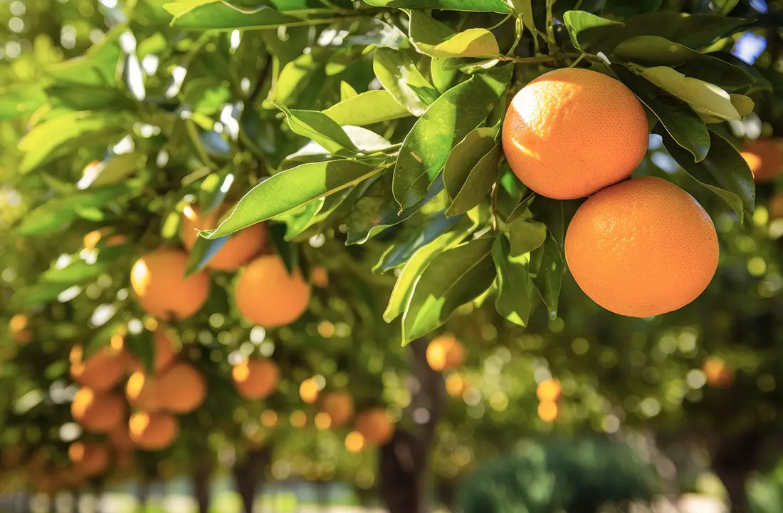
Looking through the camera, the blurred orange near [234, 244] is about 690 millimetres away.
The camera sees the green leaf near [292, 192] at a depth of 501 millimetres.
From where the picture was taken, the cluster of oranges near [618, 211] is about 476 millimetres away.
The range from the camera to the orange near [642, 247] is 479 millimetres.
The distance separating the blurred orange near [234, 244] and the orange near [642, 247] is roughly 329 millimetres.
Of the point at [150, 172] and the point at [544, 137], the lower depth value goes to the point at [544, 137].
